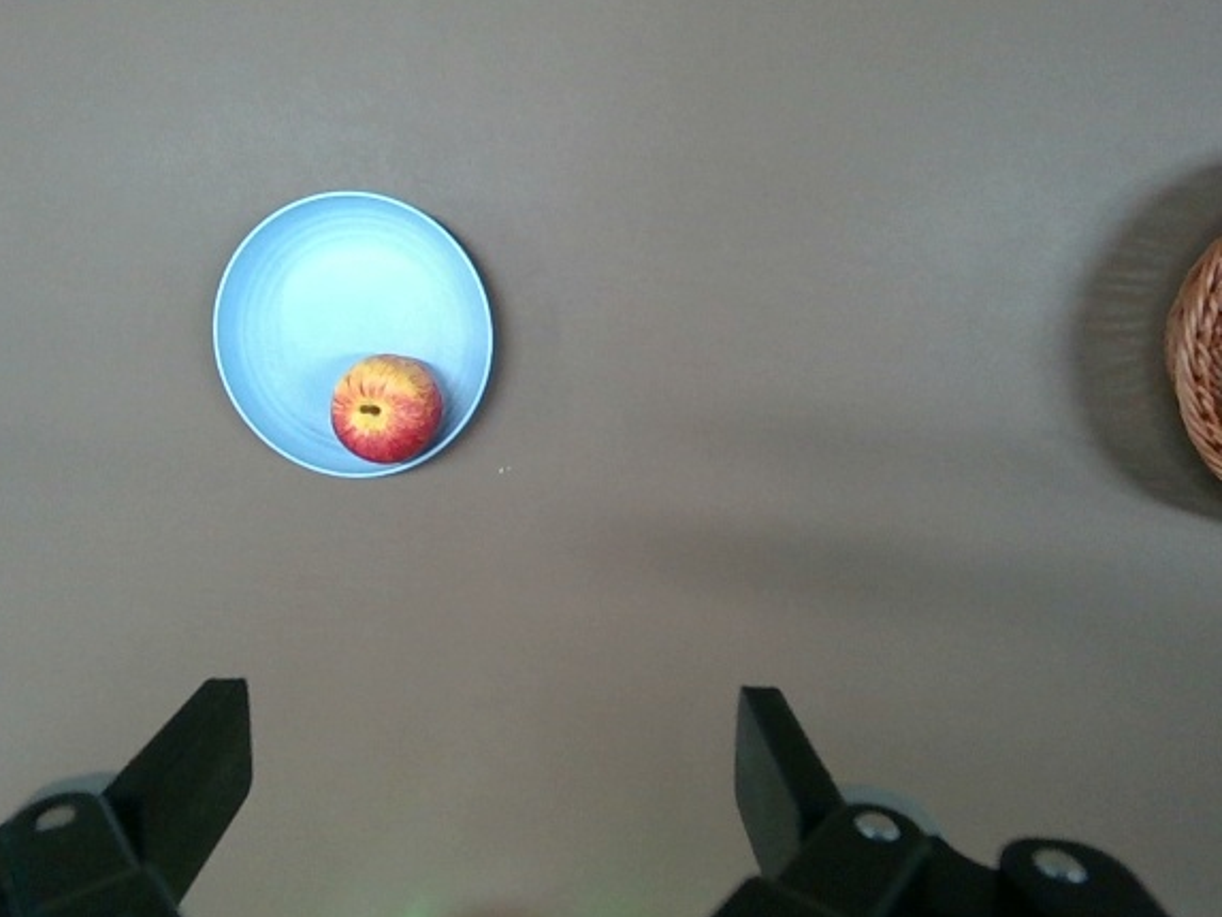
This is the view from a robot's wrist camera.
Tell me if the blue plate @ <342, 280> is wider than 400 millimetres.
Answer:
Nope.
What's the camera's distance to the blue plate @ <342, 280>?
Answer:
About 589 millimetres.
